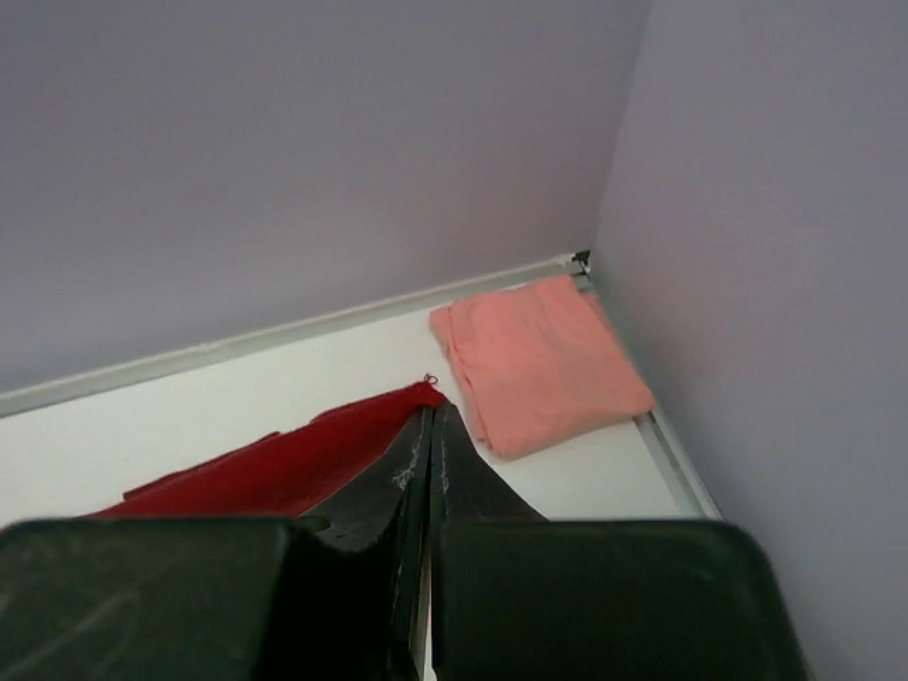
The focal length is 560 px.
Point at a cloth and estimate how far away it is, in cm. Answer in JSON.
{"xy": [544, 372], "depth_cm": 66.1}
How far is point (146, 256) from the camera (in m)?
0.601
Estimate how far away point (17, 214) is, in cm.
52.1
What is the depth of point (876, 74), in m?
0.338
